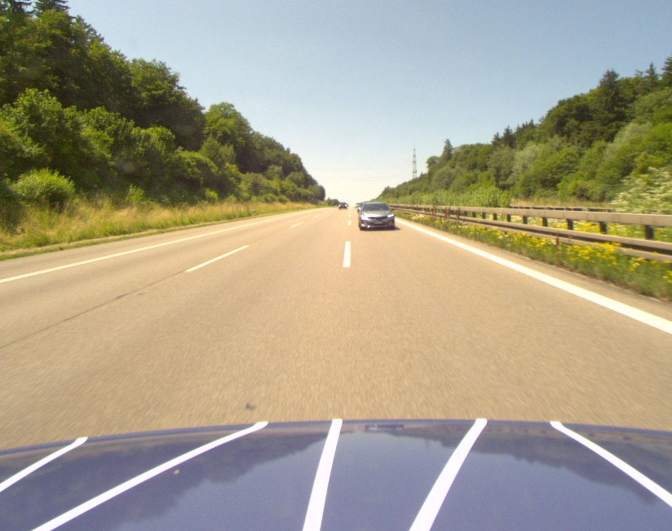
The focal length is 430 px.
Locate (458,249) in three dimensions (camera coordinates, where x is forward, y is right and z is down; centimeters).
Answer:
(1363, 387, -56)

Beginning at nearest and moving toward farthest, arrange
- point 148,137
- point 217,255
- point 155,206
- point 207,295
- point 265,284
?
1. point 207,295
2. point 265,284
3. point 217,255
4. point 155,206
5. point 148,137

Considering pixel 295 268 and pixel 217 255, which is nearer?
pixel 295 268

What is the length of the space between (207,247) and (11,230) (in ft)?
30.0

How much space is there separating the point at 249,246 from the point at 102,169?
22080mm

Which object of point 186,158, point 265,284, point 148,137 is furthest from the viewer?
point 186,158

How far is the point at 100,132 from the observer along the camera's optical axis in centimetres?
2962

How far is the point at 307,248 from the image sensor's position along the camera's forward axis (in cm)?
1546

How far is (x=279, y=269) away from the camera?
425 inches

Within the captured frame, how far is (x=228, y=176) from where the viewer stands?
61399 millimetres

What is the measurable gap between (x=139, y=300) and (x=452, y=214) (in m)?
17.4

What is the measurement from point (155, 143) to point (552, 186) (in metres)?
65.9

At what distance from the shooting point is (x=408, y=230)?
22.5 m

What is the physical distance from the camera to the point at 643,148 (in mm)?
48997

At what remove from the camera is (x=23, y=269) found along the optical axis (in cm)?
1237

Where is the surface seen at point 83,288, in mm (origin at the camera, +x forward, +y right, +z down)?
(9162, -5349, 441)

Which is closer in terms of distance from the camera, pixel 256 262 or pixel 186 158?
pixel 256 262

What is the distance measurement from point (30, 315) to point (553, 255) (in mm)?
10236

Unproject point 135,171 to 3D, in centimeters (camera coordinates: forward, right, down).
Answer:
(3670, -1770, -835)

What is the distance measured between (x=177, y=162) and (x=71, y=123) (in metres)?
17.5

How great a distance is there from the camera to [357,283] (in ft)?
28.4

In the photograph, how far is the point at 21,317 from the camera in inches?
271

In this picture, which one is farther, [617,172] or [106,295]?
[617,172]
